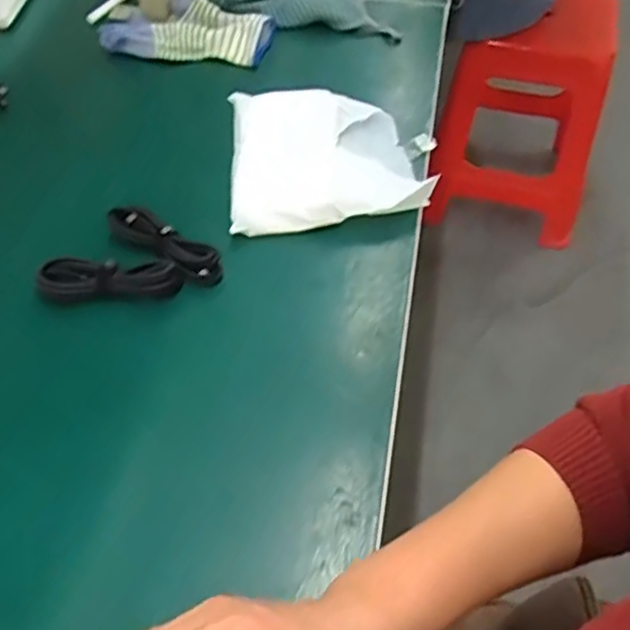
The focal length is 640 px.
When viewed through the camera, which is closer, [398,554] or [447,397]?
[398,554]

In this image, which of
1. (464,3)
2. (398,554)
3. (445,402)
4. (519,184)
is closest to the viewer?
(398,554)

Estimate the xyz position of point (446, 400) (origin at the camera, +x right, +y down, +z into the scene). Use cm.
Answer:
(28.1, 18.3, 136.9)

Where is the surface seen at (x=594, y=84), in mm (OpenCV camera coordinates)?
(581, -478, 1333)

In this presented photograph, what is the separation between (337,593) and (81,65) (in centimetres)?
64.0

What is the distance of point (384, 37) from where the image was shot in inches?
28.87

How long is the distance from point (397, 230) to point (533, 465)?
0.259 m

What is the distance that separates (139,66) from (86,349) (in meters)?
0.341

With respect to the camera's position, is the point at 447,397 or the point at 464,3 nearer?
the point at 464,3

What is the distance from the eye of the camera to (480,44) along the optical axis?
4.259ft

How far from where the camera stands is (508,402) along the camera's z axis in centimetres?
144.7

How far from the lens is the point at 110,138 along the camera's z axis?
2.044 feet

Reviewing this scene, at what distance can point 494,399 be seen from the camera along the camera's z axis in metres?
1.439

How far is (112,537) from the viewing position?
49.9 centimetres

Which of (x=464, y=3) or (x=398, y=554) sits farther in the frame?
(x=464, y=3)

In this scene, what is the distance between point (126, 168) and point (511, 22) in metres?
0.992

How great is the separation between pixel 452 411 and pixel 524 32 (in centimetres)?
77.6

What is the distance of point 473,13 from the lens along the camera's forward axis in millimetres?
1273

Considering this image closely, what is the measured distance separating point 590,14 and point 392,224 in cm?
103.6

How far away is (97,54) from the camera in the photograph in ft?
2.387

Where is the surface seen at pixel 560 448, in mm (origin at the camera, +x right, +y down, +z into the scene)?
(142, 77, 369)

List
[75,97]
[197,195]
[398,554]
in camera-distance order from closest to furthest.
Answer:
[398,554] → [197,195] → [75,97]

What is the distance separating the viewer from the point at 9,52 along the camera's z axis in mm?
735
